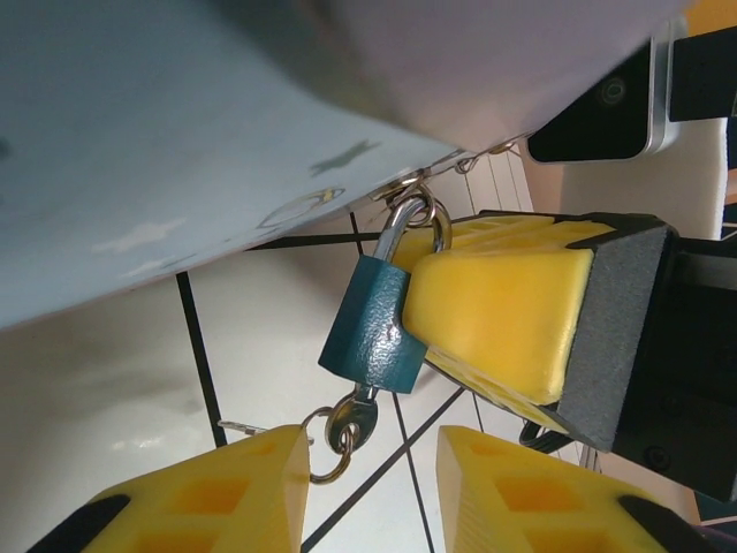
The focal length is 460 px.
Determine the distance from point (259, 383) to point (211, 455). Answer in inches.
Answer:
~2.7 inches
If I drew a straight line from point (161, 495) to point (236, 301), how long would it be? Answer in inches.
Answer:
~3.2 inches
Find the depth of point (259, 383). Answer in inches.
Answer:
~5.7 inches
How far into the scene is point (211, 455), counting from the camera? Answer in inches.
Answer:
~3.0 inches
I'm wondering how far point (498, 219) is from point (615, 254). Answer in inches.
Answer:
~1.6 inches
What's the depth to point (498, 219)? Answer in inches.
Answer:
~5.3 inches
Is point (615, 254) at less than 2 inches from the camera?
Answer:
no
How far away from the viewer does point (236, 301) sit? Answer in inches.
Answer:
~5.6 inches
